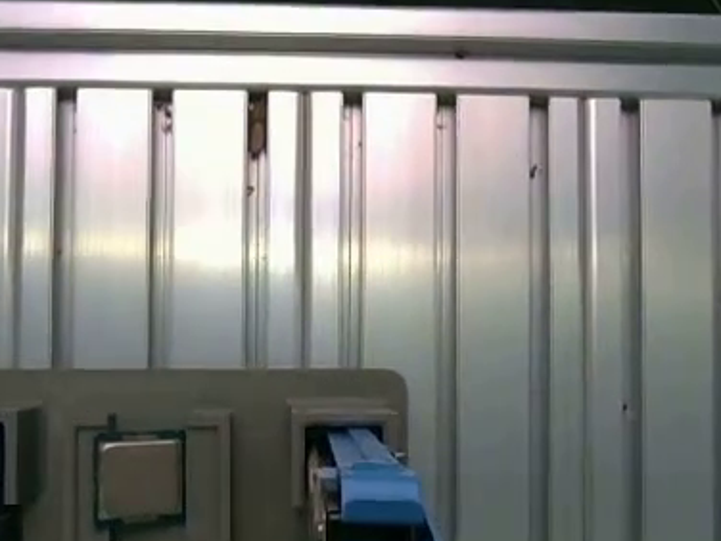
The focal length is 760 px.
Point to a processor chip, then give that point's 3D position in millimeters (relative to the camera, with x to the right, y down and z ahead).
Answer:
(139, 478), at (-86, 81, 286)

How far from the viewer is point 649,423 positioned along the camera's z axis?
1.063ft

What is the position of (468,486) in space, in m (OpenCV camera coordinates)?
(0.045, 0.090, 0.314)

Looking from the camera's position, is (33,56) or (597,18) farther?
(597,18)

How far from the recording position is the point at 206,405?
0.30m

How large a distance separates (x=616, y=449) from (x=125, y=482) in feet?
0.67

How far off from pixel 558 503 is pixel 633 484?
34 millimetres

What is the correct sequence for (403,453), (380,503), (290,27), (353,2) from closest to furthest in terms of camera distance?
(380,503)
(403,453)
(290,27)
(353,2)

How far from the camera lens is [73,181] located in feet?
1.04

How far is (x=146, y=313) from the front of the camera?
1.019 ft

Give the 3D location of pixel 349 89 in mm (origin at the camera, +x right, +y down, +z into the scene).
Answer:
(-5, -76, 329)

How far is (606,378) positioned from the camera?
32.4 cm

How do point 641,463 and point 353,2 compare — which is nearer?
point 641,463

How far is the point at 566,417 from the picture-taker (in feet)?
1.05

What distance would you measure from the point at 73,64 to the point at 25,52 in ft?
0.07

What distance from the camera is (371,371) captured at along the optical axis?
1.012 feet

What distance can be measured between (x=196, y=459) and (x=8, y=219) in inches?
5.03

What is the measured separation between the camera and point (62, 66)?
31.9 cm
